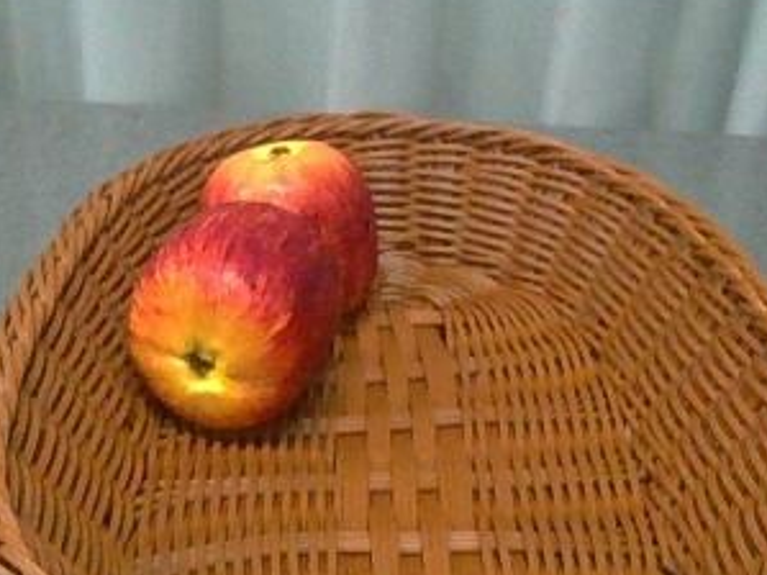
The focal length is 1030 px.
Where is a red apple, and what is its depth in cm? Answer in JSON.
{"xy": [303, 178], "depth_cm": 36.7}
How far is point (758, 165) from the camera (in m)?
0.614
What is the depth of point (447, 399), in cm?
36.2
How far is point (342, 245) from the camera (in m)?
0.366
